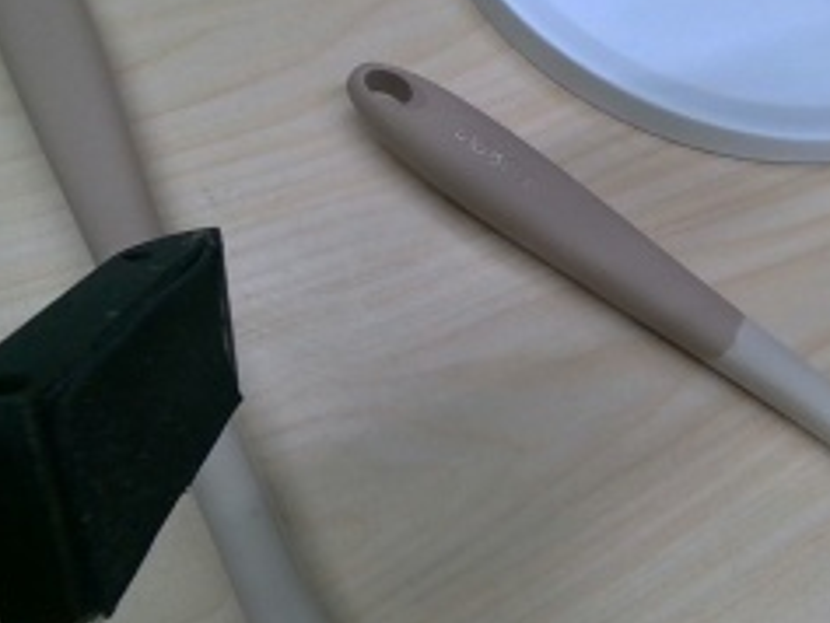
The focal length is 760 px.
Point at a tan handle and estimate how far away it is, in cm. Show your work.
Pixel: (467, 155)
Endpoints: (353, 73), (729, 342)
Size in pixels = √((729 - 353)² + (342 - 73)²) = 462 px
Real size ≈ 11.7 cm
Depth = focal length × real size / size in pixels = 760 × 11.7 / 462 = 19.2 cm
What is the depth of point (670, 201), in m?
0.21
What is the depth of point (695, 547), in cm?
17.6
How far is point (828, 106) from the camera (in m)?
0.22
